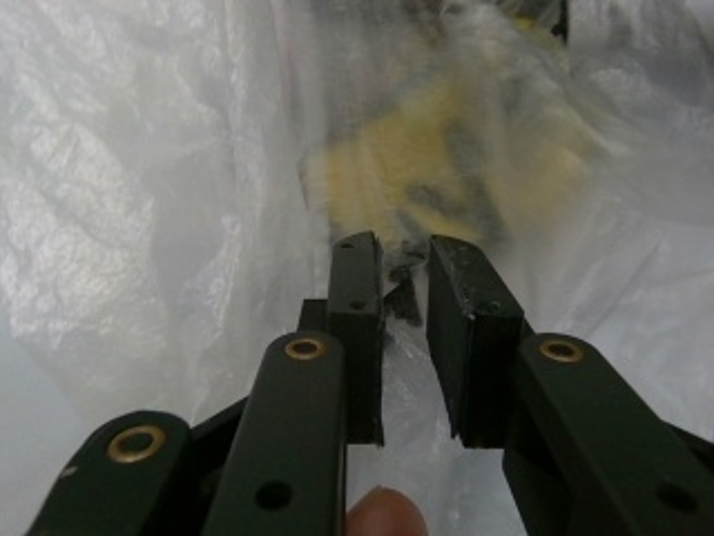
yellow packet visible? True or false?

True.

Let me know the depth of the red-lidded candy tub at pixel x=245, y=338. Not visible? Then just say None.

None

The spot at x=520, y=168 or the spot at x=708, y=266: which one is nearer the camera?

The spot at x=708, y=266.

